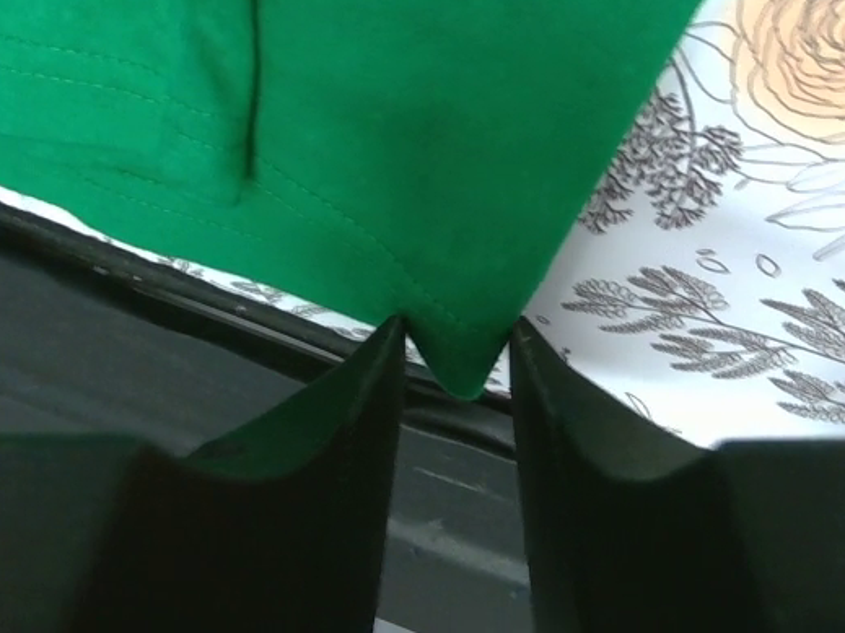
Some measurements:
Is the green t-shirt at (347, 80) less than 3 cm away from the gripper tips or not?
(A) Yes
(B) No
(B) No
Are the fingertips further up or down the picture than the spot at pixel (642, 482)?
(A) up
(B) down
(A) up
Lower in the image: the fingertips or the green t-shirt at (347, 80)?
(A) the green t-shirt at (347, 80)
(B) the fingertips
(B) the fingertips
